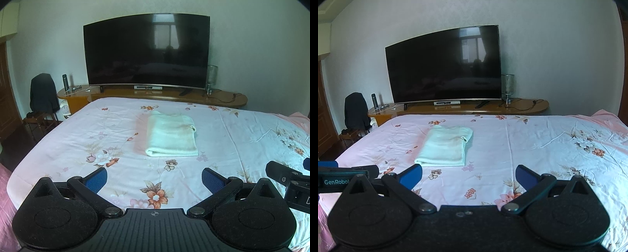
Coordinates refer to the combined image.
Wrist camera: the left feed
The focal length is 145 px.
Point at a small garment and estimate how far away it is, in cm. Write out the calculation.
Position in the image: (171, 135)
Edges: (146, 133), (194, 133)
Size in the image = 194 - 146 = 48 px
True size ≈ 17.7 cm
Distance from the camera = focal length · true size / size in the image = 145 · 17.7 / 48 = 53.5 cm
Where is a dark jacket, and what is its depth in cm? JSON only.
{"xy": [43, 92], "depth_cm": 166.5}
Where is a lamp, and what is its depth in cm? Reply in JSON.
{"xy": [212, 77], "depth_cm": 126.4}
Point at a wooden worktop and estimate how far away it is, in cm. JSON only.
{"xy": [223, 96], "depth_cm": 123.6}
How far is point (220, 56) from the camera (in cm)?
122.0
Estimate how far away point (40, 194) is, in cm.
6.5
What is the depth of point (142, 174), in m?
0.416
